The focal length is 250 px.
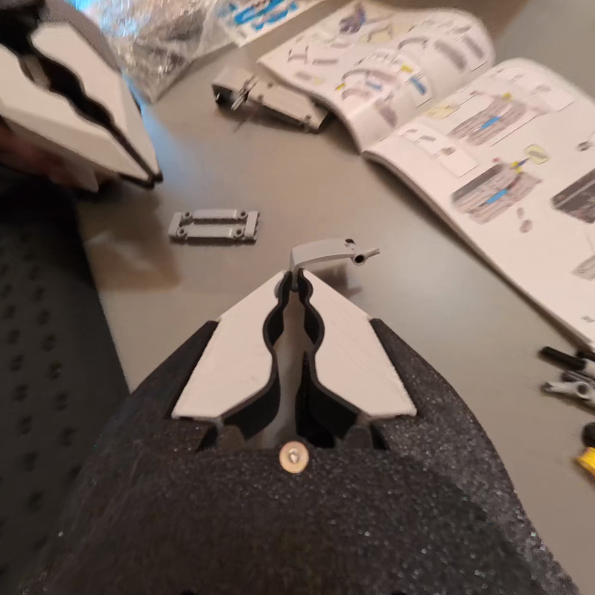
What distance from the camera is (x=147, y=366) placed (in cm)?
17.0

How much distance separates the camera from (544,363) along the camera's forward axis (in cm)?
13.1

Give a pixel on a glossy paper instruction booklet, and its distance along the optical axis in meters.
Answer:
(482, 129), 0.170 meters

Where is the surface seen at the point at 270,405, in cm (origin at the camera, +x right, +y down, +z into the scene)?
(-0.8, 3.1, 7.2)

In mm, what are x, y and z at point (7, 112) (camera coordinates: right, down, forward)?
(-131, -84, 113)

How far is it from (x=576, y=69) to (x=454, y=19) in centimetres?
9.9

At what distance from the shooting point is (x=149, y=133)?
10.12 inches

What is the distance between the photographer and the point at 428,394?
6.8cm

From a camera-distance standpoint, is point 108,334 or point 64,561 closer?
point 64,561

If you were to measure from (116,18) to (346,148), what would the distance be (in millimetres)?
284

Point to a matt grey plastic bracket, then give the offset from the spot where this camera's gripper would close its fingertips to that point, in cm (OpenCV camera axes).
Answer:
(325, 253), offset (1.6, -0.9, -1.6)

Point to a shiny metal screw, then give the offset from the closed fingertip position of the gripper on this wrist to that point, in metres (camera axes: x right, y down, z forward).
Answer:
(293, 457), offset (0.000, 0.049, -0.099)

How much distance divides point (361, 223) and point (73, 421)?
0.718 ft

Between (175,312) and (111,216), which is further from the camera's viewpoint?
(111,216)

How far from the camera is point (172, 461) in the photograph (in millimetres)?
54

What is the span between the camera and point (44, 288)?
0.184 meters

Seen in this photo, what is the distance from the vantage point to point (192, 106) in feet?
0.851

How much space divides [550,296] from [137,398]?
0.196 meters

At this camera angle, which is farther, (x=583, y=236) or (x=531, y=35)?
(x=531, y=35)

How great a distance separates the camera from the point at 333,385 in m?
0.071
